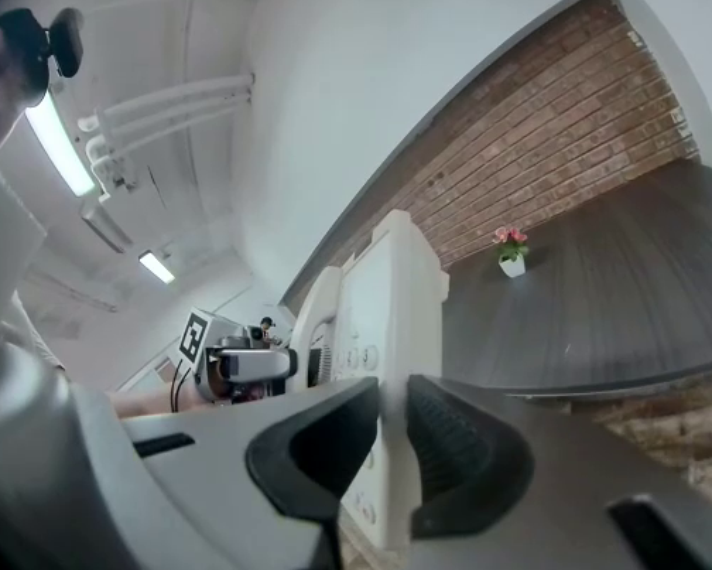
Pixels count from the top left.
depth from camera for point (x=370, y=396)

~102 millimetres

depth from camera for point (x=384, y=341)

~118 millimetres

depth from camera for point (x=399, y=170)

~1077 millimetres

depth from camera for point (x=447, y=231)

~1091 millimetres

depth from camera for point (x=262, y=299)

~4538 millimetres

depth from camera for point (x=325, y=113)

~1011 millimetres

